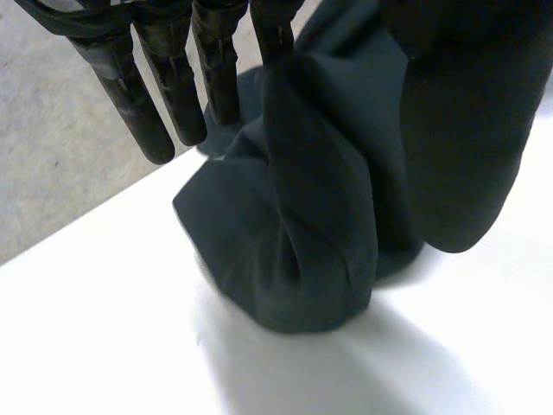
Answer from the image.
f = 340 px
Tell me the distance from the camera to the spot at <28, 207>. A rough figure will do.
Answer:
approximately 23 in
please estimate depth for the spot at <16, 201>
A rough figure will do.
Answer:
approximately 23 in
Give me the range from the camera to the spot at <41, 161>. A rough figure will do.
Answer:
approximately 23 in
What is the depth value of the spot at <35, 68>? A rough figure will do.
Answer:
approximately 21 in
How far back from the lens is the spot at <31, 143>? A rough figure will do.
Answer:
approximately 22 in
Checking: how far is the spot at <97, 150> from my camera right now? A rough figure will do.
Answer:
approximately 24 in
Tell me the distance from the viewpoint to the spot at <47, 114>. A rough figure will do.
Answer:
approximately 22 in
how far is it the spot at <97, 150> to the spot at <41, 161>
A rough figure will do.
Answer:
approximately 4 in
